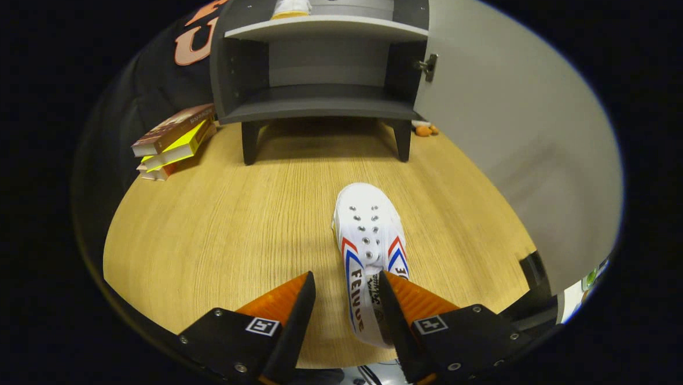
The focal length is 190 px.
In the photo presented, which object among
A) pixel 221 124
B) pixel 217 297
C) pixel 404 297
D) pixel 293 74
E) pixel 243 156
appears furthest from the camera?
pixel 293 74

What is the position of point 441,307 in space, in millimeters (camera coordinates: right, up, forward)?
(58, -77, 80)

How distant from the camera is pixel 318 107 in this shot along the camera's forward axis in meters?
0.273

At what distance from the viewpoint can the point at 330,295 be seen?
0.559 feet

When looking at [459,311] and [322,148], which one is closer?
[459,311]

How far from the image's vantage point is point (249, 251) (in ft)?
0.655

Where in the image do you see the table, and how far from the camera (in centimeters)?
(216, 231), 21.6 centimeters

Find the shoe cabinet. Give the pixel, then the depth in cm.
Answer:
(320,69), 41.1 cm

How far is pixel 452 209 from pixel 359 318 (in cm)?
23.3

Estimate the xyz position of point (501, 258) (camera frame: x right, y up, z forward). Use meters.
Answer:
(0.239, -0.112, 0.192)

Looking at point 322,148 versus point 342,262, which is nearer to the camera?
point 342,262

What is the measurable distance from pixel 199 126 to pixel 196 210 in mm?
257

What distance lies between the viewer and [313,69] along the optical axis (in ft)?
1.343

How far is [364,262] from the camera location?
165 millimetres

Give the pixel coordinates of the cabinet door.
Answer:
(511, 138)

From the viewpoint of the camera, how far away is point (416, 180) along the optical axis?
0.313 metres

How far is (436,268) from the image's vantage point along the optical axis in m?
0.193

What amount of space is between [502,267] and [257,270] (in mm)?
331

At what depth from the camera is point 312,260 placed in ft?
0.655

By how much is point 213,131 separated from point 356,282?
559mm
